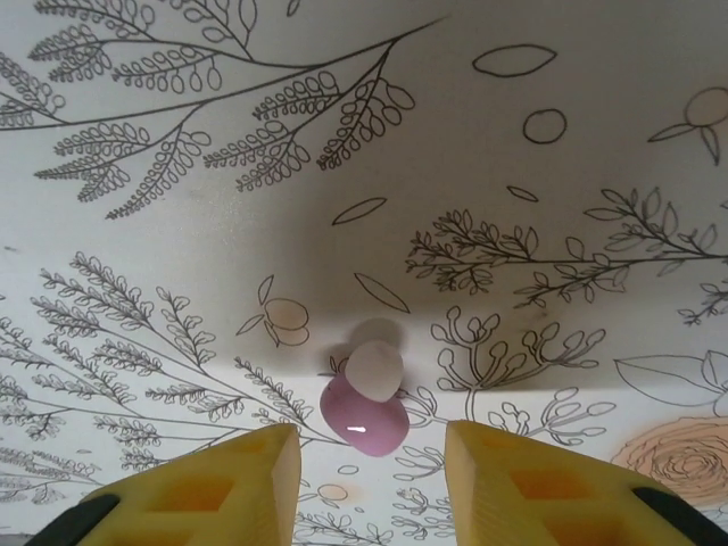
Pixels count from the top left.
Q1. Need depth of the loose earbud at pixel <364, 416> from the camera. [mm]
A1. 97mm

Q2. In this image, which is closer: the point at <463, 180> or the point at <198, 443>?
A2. The point at <463, 180>

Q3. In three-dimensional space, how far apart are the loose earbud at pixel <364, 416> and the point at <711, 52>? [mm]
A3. 86mm

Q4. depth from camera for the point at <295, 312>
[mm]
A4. 95mm

